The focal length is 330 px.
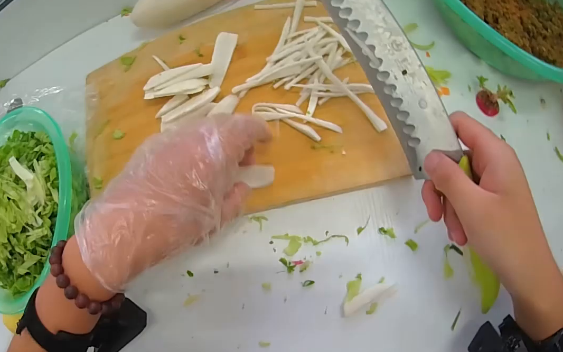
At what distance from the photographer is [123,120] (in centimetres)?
31.7

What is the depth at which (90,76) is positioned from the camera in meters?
0.34

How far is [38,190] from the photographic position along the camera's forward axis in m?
0.26

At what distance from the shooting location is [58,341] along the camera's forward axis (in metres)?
0.18

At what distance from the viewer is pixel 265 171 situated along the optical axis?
27.0 centimetres

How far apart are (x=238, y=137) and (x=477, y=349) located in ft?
0.82

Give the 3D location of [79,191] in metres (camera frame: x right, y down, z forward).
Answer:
(-0.204, 0.008, 0.286)

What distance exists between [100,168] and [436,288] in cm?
35.1

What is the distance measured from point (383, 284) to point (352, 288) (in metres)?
0.03

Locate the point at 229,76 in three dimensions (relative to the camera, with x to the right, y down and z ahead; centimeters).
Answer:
(-4.7, -9.9, 30.6)

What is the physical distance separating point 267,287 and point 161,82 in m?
0.22

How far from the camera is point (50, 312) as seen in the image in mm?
180

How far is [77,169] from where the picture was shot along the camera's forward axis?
300mm

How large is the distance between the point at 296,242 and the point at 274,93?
13.5cm

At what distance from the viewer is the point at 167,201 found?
189 millimetres

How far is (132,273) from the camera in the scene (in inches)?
7.21

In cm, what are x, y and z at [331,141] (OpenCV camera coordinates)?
(4.3, -3.0, 27.5)
